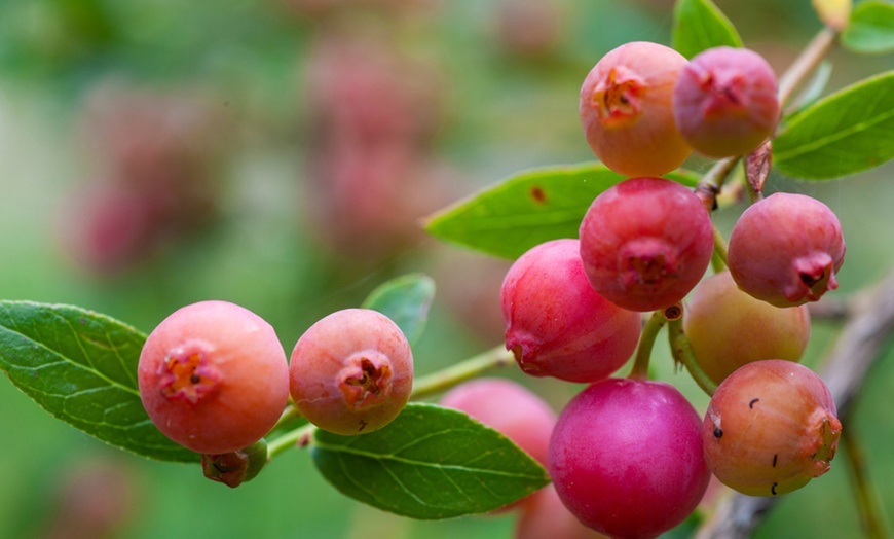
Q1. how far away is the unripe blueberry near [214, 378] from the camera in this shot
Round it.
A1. 4 inches

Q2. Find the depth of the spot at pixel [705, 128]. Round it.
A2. 4 inches

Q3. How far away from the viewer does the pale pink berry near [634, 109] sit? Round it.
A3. 4 inches

